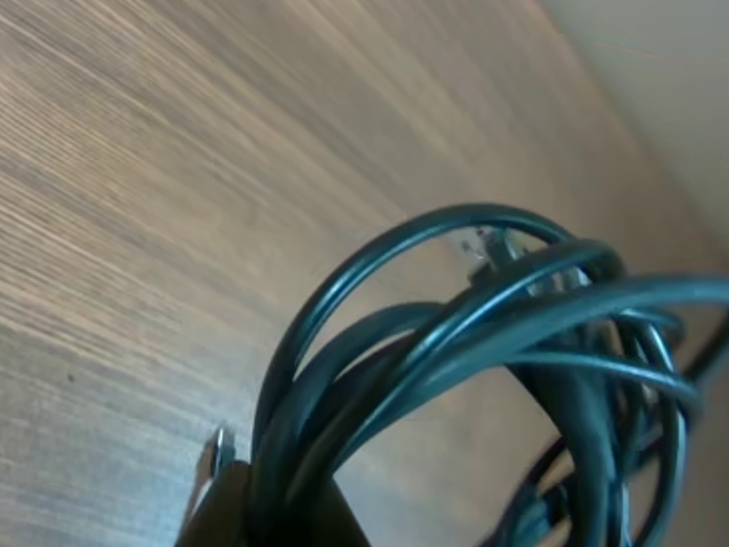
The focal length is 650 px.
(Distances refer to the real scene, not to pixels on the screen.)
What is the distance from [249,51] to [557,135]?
299mm

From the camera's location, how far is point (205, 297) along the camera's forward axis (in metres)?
0.293

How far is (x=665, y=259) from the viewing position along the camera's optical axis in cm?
67.0

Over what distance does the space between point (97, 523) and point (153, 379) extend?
0.203 ft

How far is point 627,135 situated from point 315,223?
1.300ft

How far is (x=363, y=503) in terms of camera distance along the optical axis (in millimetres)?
363

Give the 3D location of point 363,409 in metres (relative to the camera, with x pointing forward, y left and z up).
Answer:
(0.087, 0.000, -0.018)

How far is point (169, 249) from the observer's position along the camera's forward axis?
281 mm

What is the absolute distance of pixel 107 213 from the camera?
0.260 m

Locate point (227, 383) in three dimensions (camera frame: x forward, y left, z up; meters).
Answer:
(0.300, 0.065, -0.052)

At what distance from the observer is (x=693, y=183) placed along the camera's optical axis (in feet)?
2.265

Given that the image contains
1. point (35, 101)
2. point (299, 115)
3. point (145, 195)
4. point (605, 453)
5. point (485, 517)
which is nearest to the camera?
point (605, 453)

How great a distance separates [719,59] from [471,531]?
0.410 m

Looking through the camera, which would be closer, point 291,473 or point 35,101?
point 291,473

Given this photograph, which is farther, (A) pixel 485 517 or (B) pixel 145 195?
(A) pixel 485 517

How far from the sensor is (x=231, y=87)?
309mm

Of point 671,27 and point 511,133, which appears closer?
point 511,133

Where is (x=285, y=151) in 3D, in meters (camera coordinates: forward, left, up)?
(0.331, 0.041, 0.063)

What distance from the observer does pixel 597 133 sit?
579mm

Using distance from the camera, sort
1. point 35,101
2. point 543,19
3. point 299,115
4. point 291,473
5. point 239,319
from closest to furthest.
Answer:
point 291,473 → point 35,101 → point 239,319 → point 299,115 → point 543,19

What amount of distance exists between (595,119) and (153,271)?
43.9 centimetres

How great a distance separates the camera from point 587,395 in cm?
12.1

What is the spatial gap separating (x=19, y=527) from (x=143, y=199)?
139mm
